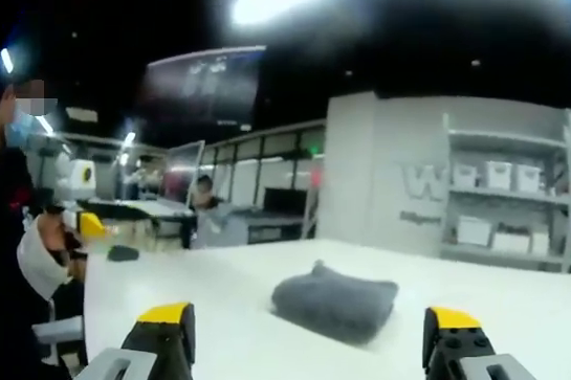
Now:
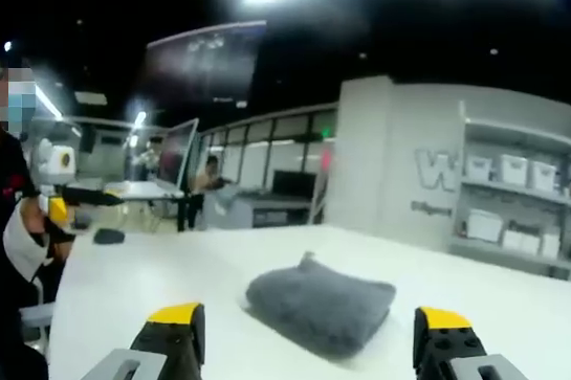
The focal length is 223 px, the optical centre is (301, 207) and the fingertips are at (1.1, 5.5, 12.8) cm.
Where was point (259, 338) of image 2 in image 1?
[286, 335]
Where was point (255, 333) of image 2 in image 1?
[282, 331]
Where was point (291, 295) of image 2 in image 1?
[311, 296]
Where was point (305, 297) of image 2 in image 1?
[323, 296]
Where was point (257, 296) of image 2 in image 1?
[281, 299]
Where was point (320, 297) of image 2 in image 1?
[335, 296]
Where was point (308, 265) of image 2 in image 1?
[321, 271]
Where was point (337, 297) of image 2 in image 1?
[350, 295]
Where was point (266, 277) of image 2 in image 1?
[287, 283]
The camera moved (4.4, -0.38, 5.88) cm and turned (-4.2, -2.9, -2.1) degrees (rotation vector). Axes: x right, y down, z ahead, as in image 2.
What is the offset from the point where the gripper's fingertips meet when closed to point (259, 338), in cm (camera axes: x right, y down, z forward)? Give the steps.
Same point in image 1: (286, 335)
Lens distortion: too large to triangulate
Estimated depth ≈ 26.0 cm
Right of the camera ≈ -5.7 cm
Down from the camera ≈ 17.8 cm
From the fingertips = (right, down, depth) - fingertips = (-5.7, 17.8, 26.0) - (1.1, 5.5, 12.8) = (-6.8, 12.3, 13.2) cm
Between the fingers? no
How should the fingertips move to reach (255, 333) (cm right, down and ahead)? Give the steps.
Same point in image 1: (282, 331)
Lens distortion: too large to triangulate
Estimated depth ≈ 27.0 cm
Right of the camera ≈ -6.5 cm
Down from the camera ≈ 17.6 cm
From the fingertips = (right, down, depth) - fingertips = (-6.5, 17.6, 27.0) - (1.1, 5.5, 12.8) = (-7.6, 12.1, 14.2) cm
Between the fingers? no
